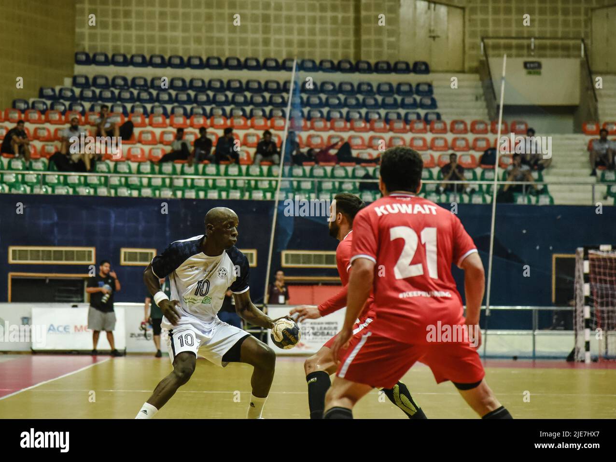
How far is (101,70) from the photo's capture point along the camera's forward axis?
88.2 ft

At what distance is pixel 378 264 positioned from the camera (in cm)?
448

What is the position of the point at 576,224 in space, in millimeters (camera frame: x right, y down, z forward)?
(6589, -166, 19124)

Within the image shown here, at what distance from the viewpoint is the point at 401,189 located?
4635 mm

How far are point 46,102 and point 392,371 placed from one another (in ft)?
73.7

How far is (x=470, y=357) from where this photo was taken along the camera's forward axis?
4435 millimetres

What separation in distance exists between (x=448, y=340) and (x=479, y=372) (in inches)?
12.5

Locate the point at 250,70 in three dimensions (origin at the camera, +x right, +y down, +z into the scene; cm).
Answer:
(-200, -562, 2727)

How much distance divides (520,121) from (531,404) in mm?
13051

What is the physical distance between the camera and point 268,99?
2577 centimetres

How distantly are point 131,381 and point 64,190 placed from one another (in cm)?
909

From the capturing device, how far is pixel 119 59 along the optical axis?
88.6ft

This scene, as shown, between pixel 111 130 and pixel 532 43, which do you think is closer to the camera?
pixel 111 130

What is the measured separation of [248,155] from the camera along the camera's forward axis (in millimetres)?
21832

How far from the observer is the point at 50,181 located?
63.9 feet

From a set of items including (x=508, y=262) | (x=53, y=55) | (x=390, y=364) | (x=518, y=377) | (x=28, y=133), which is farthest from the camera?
(x=53, y=55)

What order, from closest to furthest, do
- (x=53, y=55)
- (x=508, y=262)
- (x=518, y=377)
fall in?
(x=518, y=377)
(x=508, y=262)
(x=53, y=55)

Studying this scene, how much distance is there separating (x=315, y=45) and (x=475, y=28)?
5929mm

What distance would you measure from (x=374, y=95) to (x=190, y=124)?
6.05 m

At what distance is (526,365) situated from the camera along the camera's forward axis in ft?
51.2

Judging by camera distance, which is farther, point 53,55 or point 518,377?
point 53,55

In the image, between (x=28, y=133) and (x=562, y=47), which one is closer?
(x=28, y=133)

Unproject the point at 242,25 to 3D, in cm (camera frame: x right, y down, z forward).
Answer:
(-239, -745, 2827)
